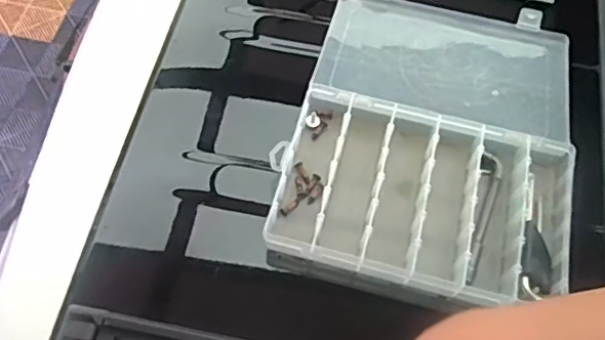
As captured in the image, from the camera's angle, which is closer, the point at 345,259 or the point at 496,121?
the point at 345,259

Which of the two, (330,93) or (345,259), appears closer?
(345,259)

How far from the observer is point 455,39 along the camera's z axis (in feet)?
2.231

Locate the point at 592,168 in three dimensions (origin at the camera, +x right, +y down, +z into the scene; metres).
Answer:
(0.280, -0.001, 0.564)

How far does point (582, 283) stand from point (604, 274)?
0.066 ft

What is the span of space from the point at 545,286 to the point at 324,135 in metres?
0.258

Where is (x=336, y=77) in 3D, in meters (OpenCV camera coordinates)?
(0.038, -0.102, 0.645)

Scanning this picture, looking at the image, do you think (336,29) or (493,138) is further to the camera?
(336,29)

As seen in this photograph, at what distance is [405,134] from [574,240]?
19.6cm

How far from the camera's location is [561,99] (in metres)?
0.644

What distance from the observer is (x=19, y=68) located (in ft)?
8.632

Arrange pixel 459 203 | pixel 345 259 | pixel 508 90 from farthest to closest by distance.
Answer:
pixel 508 90 → pixel 459 203 → pixel 345 259

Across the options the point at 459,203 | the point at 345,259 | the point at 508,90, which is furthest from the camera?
the point at 508,90

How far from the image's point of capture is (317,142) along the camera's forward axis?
0.611 meters

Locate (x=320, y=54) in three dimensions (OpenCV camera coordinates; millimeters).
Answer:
(20, -129, 656)

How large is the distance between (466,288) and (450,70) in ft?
0.880

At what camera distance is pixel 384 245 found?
0.572 meters

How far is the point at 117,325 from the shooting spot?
52.4cm

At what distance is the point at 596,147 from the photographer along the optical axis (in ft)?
1.879

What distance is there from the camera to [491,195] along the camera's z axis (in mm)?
592

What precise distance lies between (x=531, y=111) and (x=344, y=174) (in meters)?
0.219

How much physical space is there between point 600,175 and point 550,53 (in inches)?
7.34

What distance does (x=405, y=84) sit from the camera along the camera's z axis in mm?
647
